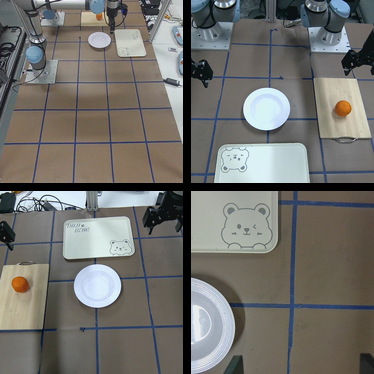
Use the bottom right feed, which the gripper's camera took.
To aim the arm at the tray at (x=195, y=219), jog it 0.22 meters to the left and 0.18 meters up.
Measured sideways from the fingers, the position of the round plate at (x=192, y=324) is 0.24 meters to the left.
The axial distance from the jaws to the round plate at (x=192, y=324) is 0.29 meters.
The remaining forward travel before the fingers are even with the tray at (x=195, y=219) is 0.29 meters.
